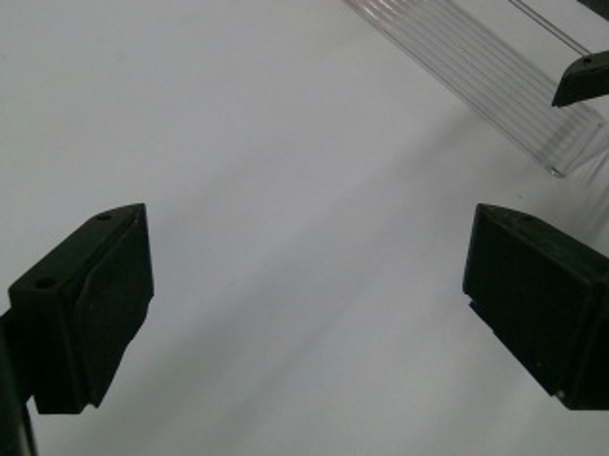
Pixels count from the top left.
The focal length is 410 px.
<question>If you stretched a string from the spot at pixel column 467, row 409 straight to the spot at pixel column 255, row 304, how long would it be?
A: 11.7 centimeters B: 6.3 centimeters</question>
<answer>A: 11.7 centimeters</answer>
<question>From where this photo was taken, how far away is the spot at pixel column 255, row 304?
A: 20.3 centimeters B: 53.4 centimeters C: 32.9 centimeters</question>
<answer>A: 20.3 centimeters</answer>
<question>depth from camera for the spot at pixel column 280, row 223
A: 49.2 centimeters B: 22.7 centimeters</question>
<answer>B: 22.7 centimeters</answer>
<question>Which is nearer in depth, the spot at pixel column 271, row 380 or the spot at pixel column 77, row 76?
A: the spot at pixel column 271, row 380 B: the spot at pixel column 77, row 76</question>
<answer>A: the spot at pixel column 271, row 380</answer>
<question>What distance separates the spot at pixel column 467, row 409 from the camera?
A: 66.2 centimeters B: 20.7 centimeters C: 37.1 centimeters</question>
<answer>B: 20.7 centimeters</answer>
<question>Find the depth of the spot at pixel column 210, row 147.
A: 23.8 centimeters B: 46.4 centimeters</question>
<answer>A: 23.8 centimeters</answer>
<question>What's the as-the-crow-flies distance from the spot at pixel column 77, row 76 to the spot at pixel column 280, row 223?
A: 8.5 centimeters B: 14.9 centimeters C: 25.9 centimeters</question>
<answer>B: 14.9 centimeters</answer>
